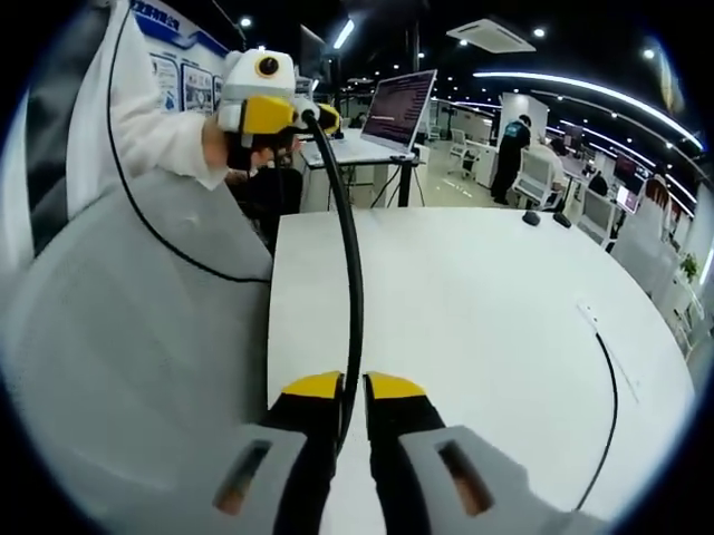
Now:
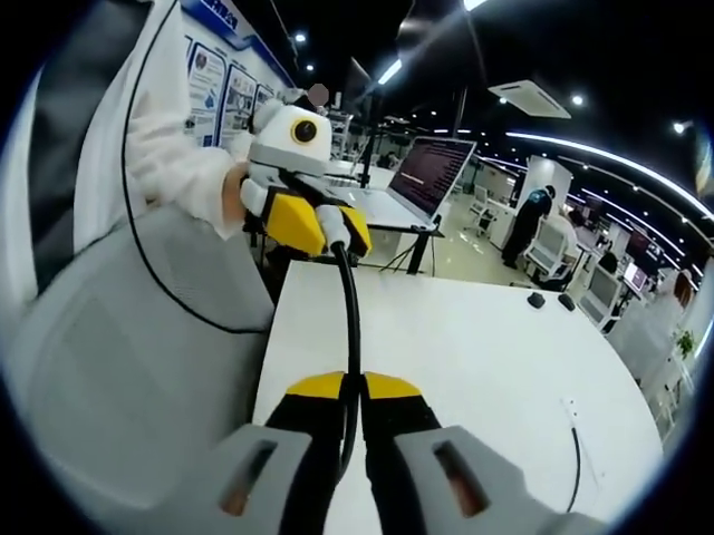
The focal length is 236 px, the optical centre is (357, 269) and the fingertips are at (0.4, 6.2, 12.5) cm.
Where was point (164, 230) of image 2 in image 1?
[153, 188]
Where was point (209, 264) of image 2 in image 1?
[200, 216]
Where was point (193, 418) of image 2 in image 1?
[205, 374]
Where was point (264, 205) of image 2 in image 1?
[240, 116]
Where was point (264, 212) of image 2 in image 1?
[241, 122]
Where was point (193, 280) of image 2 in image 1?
[187, 231]
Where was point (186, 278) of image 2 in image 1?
[181, 230]
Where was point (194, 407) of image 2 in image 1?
[205, 362]
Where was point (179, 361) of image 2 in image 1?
[183, 313]
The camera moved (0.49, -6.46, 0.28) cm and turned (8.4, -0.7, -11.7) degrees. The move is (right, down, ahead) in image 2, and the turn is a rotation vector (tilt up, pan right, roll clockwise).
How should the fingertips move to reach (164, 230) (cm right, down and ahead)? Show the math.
Same point in image 1: (153, 188)
Lens distortion: too large to triangulate
Depth ~ 19.8 cm
Right of the camera ~ -21.8 cm
Down from the camera ~ -4.5 cm
From the fingertips = (right, down, depth) - fingertips = (-21.8, -4.5, 19.8) - (0.4, 6.2, 12.5) = (-22.2, -10.7, 7.3) cm
Between the fingers? no
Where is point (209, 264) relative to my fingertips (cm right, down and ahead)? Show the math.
Same point in image 1: (200, 216)
Lens distortion: too large to triangulate
Depth ~ 27.0 cm
Right of the camera ~ -19.7 cm
Down from the camera ~ -0.6 cm
From the fingertips = (right, down, depth) - fingertips = (-19.7, -0.6, 27.0) - (0.4, 6.2, 12.5) = (-20.1, -6.8, 14.5) cm
Between the fingers? no
